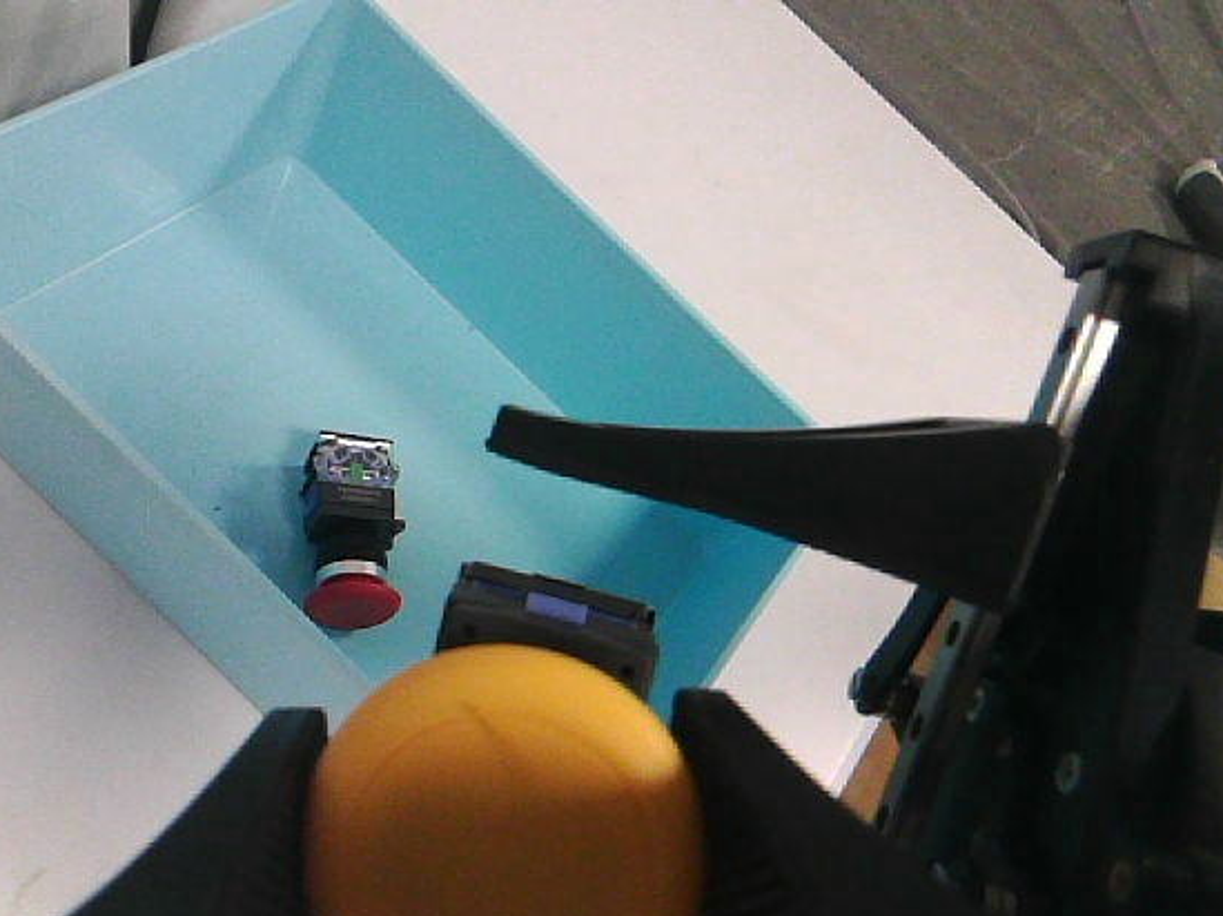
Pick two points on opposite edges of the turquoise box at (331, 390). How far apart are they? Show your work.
Real size ≈ 24.6 cm
Opposite edges: (141, 590), (543, 170)
Size in pixels = √((543 - 141)² + (590 - 170)²) = 581 px
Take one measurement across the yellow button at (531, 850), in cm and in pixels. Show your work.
Real size ≈ 3.6 cm
Opposite edges: (308, 850), (700, 850)
Size in pixels = 700 - 308 = 392 px
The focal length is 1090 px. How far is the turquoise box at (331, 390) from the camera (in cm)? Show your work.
Distance = focal length · real size / size in pixels = 1090 · 24.6 / 581 = 46.2 cm
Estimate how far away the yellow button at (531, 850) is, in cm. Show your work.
Distance = focal length · real size / size in pixels = 1090 · 3.6 / 392 = 10.0 cm
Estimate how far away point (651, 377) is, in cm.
51.2
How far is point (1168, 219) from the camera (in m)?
0.99
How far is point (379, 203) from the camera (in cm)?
54.8
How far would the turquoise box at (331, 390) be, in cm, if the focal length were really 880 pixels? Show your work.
Distance = focal length · real size / size in pixels = 880 · 24.6 / 581 = 37.3 cm
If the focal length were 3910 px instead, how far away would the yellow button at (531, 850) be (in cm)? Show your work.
Distance = focal length · real size / size in pixels = 3910 · 3.6 / 392 = 35.9 cm
